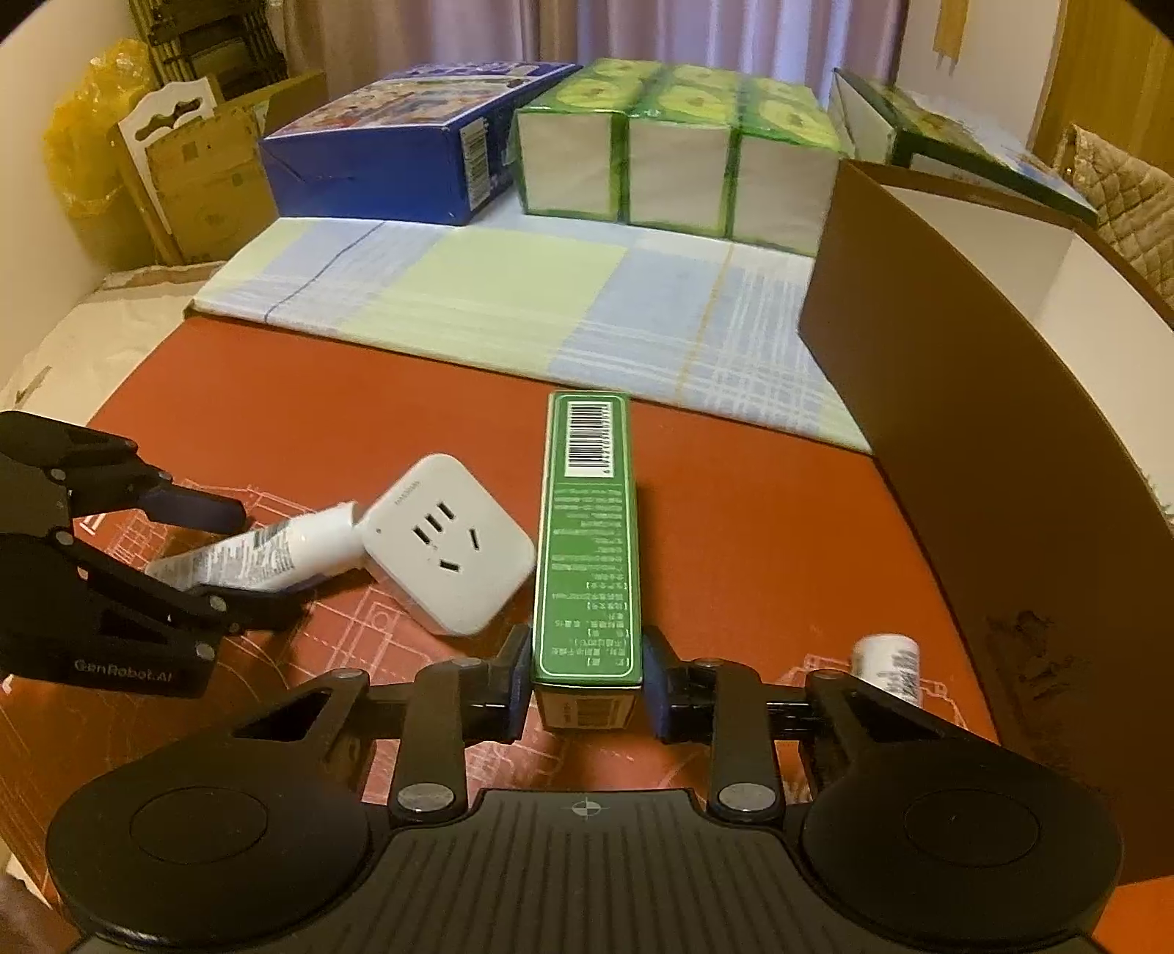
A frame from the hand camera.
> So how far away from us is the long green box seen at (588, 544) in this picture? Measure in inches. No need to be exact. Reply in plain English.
Looking through the camera, the long green box seen at (588, 544) is about 6 inches away.
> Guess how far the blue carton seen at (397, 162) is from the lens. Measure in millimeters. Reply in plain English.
Looking through the camera, the blue carton seen at (397, 162) is about 354 millimeters away.
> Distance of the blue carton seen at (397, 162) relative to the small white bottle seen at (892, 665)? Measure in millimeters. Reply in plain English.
The direct distance between the small white bottle seen at (892, 665) and the blue carton seen at (397, 162) works out to 457 millimeters.
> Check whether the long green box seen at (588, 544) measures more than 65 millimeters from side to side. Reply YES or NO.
NO
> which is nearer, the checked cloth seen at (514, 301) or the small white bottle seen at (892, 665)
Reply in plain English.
Measured from the camera, the closer of the checked cloth seen at (514, 301) and the small white bottle seen at (892, 665) is the small white bottle.
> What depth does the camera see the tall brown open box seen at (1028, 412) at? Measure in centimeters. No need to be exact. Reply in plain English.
In camera coordinates, the tall brown open box seen at (1028, 412) has a depth of 14 centimeters.
